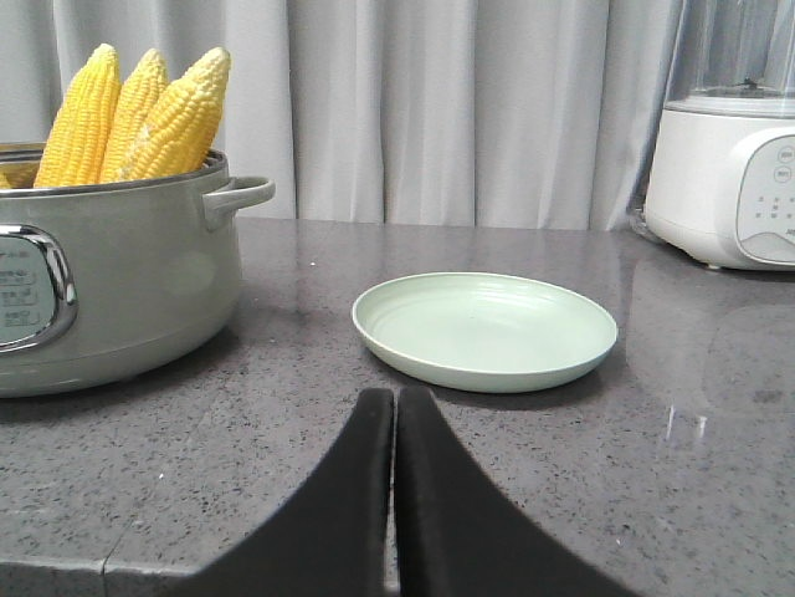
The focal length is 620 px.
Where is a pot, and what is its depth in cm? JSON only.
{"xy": [119, 273], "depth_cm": 36.3}
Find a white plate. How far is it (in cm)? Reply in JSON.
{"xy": [478, 332], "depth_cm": 48.5}
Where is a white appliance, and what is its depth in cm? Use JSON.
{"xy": [722, 183], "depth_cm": 62.9}
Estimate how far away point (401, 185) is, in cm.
86.0
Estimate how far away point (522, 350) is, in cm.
45.7
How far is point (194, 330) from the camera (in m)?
0.41
